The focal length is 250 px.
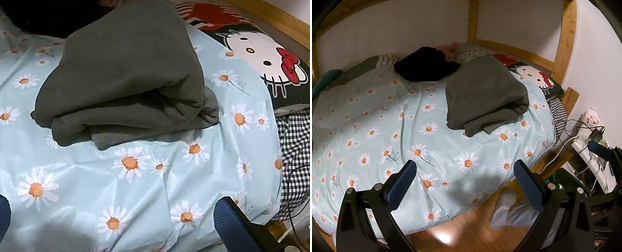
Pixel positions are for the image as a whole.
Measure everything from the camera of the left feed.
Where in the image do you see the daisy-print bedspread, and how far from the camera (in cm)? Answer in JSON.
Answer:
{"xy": [74, 185], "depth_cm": 35.7}

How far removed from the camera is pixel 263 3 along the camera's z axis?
78.3 centimetres

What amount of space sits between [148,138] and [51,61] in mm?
363

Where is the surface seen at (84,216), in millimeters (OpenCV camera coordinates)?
(-104, 138, 346)

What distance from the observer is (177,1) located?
899mm

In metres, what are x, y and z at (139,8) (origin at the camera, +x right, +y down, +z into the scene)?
(-0.025, -0.253, 0.489)

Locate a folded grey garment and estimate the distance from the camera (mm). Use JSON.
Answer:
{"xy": [125, 74], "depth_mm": 346}

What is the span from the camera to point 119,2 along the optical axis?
37.91 inches

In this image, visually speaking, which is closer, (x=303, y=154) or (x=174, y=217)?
(x=174, y=217)

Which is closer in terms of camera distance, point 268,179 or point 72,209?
point 72,209

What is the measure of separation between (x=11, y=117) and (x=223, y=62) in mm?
487

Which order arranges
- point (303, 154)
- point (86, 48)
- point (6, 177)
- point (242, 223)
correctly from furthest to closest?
point (303, 154)
point (86, 48)
point (6, 177)
point (242, 223)

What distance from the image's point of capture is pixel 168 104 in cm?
39.6

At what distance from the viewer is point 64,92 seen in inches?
14.73

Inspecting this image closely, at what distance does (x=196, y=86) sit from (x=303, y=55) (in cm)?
54.9

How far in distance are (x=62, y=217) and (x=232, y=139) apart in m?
0.340

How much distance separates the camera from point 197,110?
397mm

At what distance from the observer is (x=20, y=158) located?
0.353 meters

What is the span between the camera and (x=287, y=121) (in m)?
0.576
